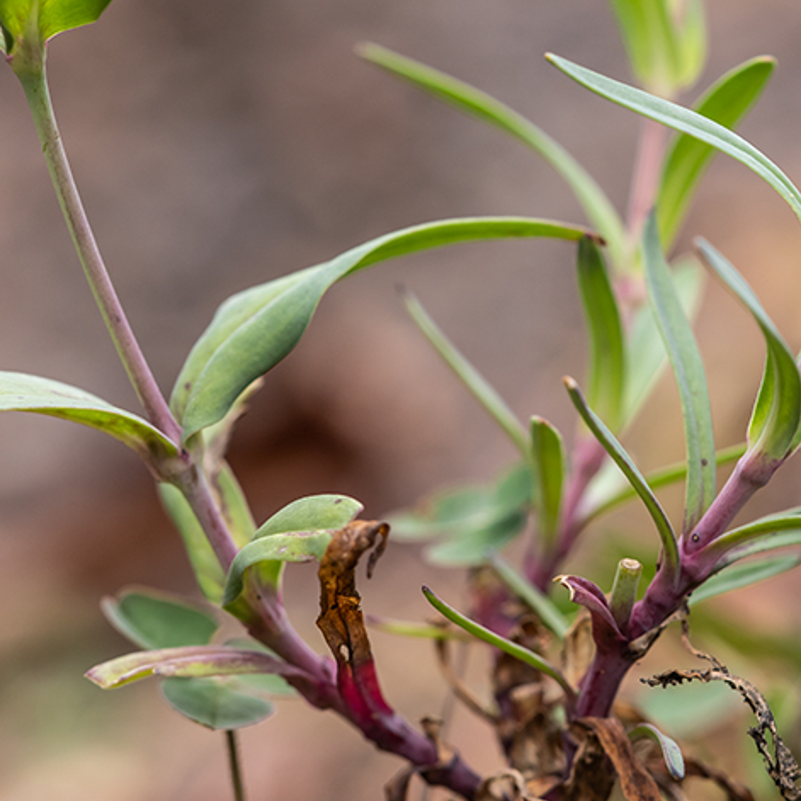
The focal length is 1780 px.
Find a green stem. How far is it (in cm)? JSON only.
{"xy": [92, 247], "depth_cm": 10.5}
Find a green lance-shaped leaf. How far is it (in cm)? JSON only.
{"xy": [295, 306], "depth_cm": 10.8}
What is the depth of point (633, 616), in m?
0.111
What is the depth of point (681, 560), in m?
0.108
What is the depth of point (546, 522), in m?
0.135
